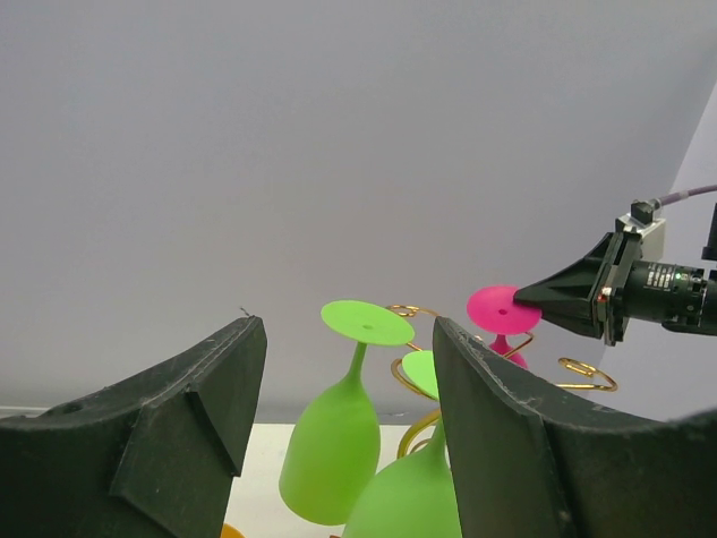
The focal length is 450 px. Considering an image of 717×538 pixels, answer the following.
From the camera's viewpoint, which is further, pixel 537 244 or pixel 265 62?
pixel 537 244

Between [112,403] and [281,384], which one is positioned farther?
[281,384]

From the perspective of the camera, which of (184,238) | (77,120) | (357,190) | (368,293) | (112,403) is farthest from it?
(368,293)

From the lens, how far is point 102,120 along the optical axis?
22.64 inches

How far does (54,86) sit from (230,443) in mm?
618

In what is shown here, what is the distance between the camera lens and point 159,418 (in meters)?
0.074

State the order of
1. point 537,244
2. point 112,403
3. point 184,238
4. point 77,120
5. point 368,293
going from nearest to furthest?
point 112,403, point 77,120, point 184,238, point 368,293, point 537,244

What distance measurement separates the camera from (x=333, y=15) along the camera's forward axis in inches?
24.20

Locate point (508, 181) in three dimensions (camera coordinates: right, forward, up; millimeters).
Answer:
(269, 795, 157)

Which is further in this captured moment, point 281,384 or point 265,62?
point 281,384

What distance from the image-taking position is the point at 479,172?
0.771 m

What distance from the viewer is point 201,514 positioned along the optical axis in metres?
0.091

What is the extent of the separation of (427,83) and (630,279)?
440mm

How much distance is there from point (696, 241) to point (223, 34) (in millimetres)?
931

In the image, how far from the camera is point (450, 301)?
0.841m

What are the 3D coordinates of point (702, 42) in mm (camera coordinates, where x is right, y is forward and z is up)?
(650, 826, 427)

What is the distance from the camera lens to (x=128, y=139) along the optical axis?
0.591 m

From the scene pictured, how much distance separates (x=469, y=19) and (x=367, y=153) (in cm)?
25.7

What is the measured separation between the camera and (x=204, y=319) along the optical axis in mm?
707

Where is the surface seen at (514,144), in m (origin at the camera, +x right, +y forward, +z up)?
(0.275, 0.775, 0.219)

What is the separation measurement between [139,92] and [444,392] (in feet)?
1.998

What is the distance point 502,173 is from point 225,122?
1.551 feet

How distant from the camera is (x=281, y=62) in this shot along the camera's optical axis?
2.020 ft
